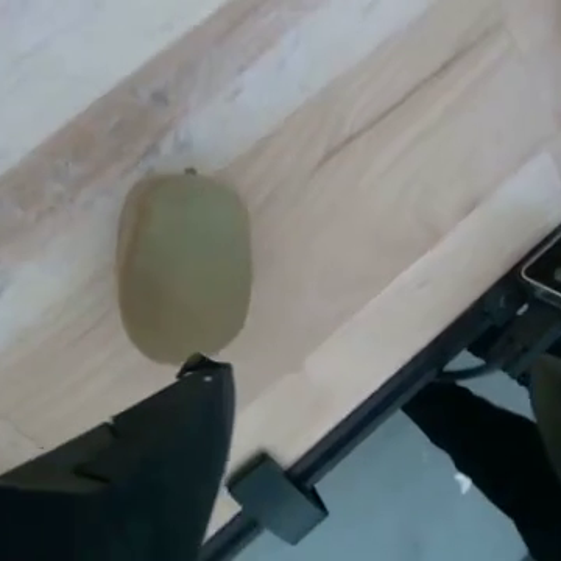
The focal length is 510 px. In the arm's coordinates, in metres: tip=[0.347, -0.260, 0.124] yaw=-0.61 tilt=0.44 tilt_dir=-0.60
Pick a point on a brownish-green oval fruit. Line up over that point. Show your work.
Brownish-green oval fruit: at (183, 250)
Spot straight below the gripper: (235, 242)
Offset right in the image ≈ -0.027 m
Offset up in the image ≈ 0.011 m
Image right, in the arm's axes = (cos(yaw), sin(yaw)) = (cos(-0.61), sin(-0.61)) = (0.820, -0.573)
Image up, in the arm's axes = (-sin(yaw), cos(yaw)) = (0.573, 0.820)
Move = offset right × image right + offset up × image up = -0.027 × (0.820, -0.573) + 0.011 × (0.573, 0.820) = (-0.016, 0.024) m
Goal = tip + move = (0.347, -0.260) + (-0.016, 0.024) = (0.331, -0.236) m
Length of the move = √((-0.016)² + 0.024²) = 0.029 m
Already lined up (within 0.02 m)? 0.029 ≥ 0.02, so no
